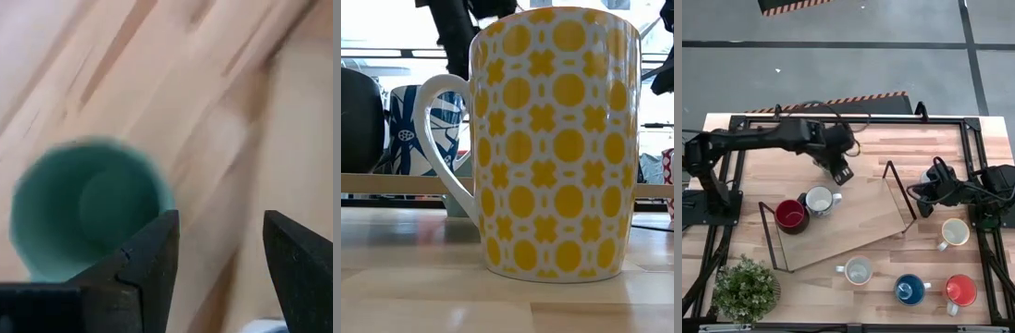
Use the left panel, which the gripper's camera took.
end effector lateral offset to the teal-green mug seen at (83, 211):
left: 10 cm
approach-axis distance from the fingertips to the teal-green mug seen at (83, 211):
13 cm
